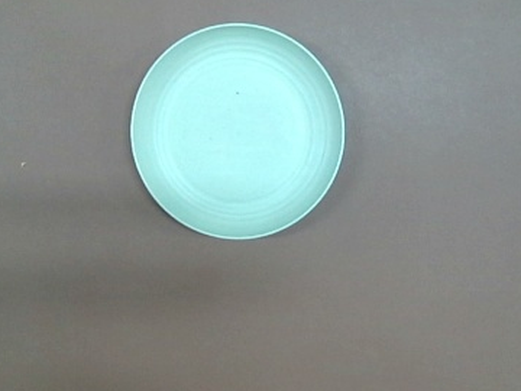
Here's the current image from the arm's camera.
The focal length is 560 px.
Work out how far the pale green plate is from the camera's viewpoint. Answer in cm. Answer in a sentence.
Relative to the camera, the pale green plate sits at a depth of 60.9 cm.
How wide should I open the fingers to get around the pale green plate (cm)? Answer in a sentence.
The pale green plate has a width of 22.7 cm.
